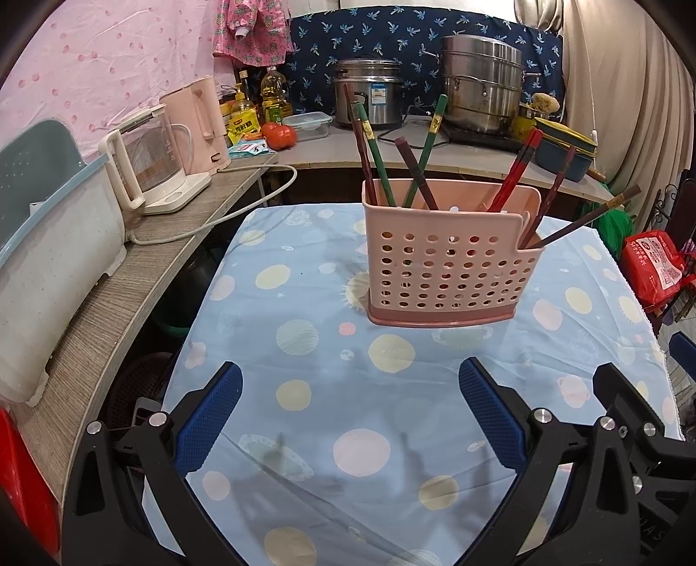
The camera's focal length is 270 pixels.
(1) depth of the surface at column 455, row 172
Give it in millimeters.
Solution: Approx. 563mm
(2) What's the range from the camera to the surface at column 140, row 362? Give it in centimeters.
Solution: Approx. 47.0cm
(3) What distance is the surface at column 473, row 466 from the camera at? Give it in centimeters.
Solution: Approx. 17.4cm
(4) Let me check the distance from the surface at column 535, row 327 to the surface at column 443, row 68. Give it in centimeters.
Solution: Approx. 78.5cm
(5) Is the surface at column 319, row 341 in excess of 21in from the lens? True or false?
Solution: False
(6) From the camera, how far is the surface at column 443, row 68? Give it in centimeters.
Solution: Approx. 58.7cm
